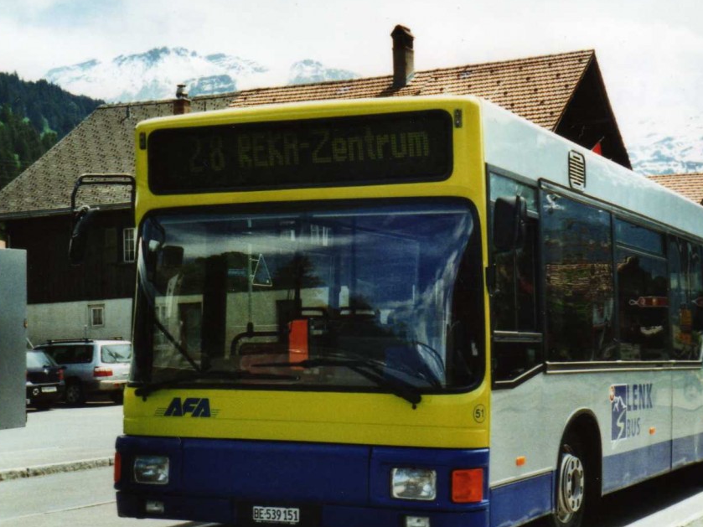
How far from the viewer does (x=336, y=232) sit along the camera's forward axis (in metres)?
7.40

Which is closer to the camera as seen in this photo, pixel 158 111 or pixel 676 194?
pixel 676 194

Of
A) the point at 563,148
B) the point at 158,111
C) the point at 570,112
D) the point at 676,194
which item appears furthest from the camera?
the point at 158,111

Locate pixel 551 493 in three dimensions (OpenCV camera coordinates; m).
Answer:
(1.35, 1.55, 8.33)

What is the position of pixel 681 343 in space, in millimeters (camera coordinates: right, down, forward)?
(3154, 761, 11746)

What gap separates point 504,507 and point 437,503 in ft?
2.01

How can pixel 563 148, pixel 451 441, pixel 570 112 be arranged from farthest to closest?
pixel 570 112, pixel 563 148, pixel 451 441

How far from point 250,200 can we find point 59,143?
48.8 metres

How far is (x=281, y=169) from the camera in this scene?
7.72 metres

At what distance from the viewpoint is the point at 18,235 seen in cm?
5065

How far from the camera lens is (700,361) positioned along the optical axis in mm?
12470

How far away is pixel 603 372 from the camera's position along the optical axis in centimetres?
940

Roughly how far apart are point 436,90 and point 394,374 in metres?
29.9

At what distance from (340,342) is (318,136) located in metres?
1.32

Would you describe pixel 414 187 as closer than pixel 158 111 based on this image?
Yes

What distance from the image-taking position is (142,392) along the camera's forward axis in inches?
307

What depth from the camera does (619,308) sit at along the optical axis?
387 inches

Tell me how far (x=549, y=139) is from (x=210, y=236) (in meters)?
2.55

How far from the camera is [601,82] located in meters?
36.5

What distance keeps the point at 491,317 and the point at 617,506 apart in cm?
540

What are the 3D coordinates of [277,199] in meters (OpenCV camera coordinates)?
(-0.45, -0.39, 7.64)

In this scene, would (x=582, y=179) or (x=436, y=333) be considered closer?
(x=436, y=333)

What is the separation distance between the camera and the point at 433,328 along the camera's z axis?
7.09m
